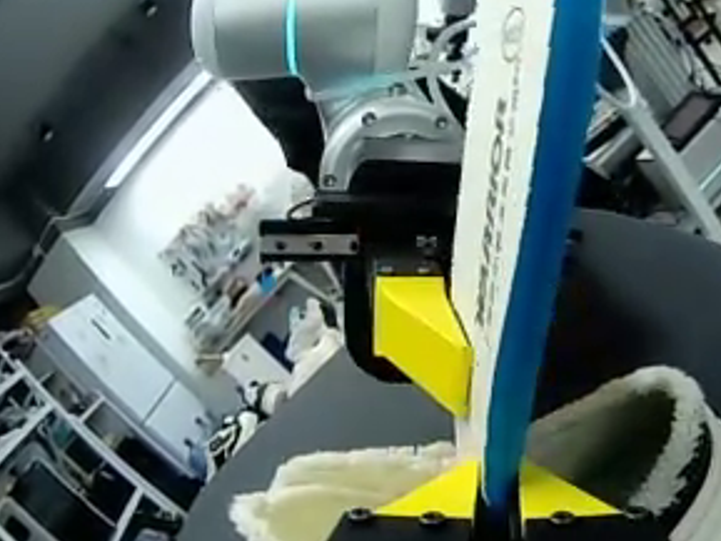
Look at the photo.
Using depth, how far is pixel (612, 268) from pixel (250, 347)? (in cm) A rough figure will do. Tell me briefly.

As the crow flies, pixel (612, 268) to pixel (250, 347) is 397cm.

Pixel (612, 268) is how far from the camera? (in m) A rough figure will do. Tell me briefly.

The distance between the lens and pixel (612, 268) is 0.30m.

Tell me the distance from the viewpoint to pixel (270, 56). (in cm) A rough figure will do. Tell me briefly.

The depth of pixel (270, 56) is 33cm.

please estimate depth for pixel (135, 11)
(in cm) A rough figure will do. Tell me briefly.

The camera sees pixel (135, 11) at a depth of 400cm.

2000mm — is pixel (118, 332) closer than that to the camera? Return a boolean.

false

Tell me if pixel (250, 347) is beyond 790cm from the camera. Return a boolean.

false

